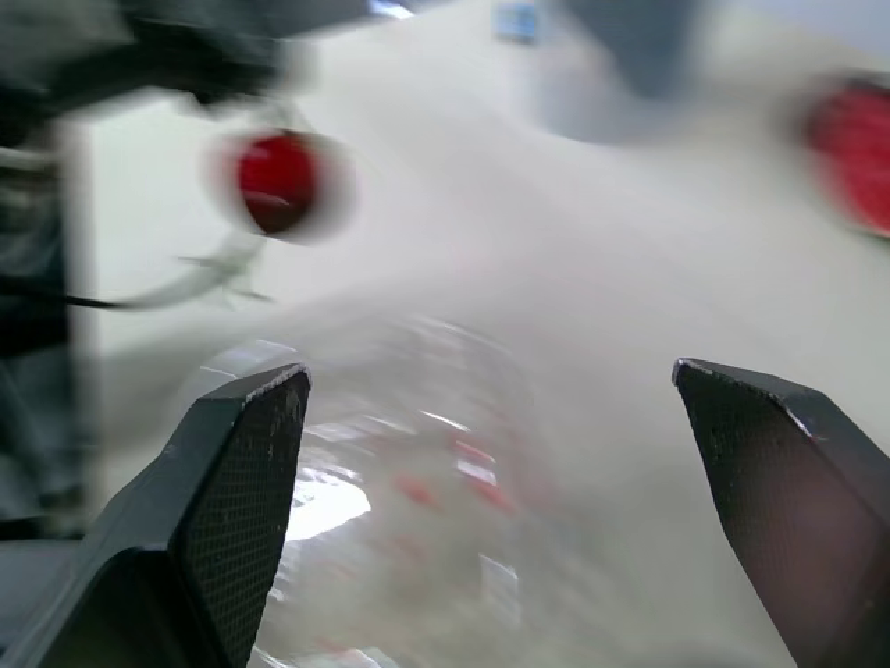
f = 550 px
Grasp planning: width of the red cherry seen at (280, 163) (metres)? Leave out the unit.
0.022
